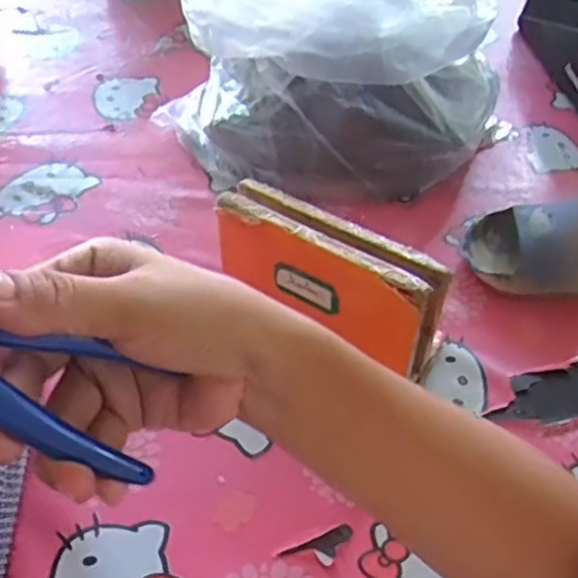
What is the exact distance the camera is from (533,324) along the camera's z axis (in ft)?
1.788

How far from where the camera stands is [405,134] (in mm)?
597

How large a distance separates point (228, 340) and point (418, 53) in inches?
13.96

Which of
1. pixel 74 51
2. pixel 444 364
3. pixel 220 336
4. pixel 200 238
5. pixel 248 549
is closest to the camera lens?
pixel 220 336

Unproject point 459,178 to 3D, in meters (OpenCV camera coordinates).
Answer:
(0.164, -0.106, 0.655)

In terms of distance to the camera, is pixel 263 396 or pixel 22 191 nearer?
pixel 263 396

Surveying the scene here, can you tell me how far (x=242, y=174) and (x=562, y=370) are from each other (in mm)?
331

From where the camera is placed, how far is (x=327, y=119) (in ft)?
1.912

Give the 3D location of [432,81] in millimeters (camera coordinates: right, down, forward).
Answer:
(122, -174, 583)

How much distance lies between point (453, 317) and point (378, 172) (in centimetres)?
15.4

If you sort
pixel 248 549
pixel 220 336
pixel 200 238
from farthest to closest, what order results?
pixel 200 238 > pixel 248 549 > pixel 220 336

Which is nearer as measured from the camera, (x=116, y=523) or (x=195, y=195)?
(x=116, y=523)

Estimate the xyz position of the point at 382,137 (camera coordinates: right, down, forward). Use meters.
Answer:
(0.081, -0.129, 0.593)

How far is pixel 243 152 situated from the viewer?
0.632 m

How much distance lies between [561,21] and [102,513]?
70.1cm

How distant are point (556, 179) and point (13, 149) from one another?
53.0 centimetres

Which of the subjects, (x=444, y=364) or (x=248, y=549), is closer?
(x=248, y=549)

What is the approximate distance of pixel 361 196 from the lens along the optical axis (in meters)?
0.621

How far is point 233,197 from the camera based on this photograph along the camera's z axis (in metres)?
0.466

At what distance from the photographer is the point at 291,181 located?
0.624 meters

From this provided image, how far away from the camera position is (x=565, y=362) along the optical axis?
510 millimetres

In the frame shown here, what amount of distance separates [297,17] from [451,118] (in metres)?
0.167

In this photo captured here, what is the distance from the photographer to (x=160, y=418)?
28.1cm
